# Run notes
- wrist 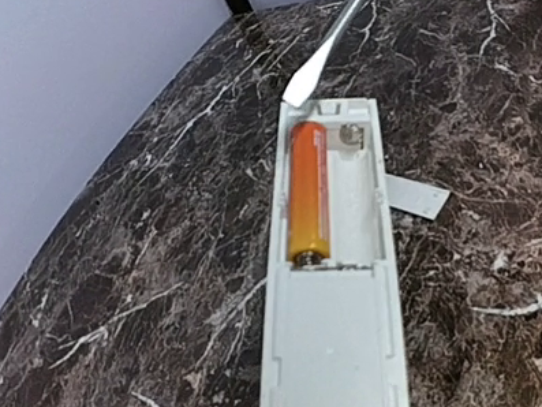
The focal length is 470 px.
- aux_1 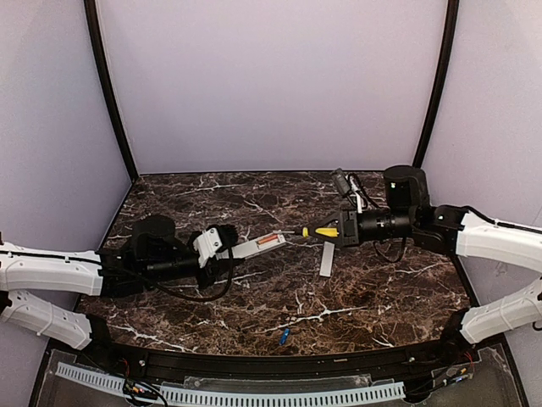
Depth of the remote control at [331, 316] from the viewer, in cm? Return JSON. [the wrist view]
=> {"value_cm": 9.4}
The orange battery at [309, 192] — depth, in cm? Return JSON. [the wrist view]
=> {"value_cm": 11.5}
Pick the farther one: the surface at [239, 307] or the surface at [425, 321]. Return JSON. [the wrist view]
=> {"value": "surface at [239, 307]"}
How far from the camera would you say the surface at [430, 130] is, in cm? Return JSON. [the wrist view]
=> {"value_cm": 39.5}
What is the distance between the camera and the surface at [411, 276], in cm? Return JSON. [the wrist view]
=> {"value_cm": 31.1}
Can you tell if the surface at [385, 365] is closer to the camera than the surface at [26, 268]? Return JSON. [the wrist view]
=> {"value": true}
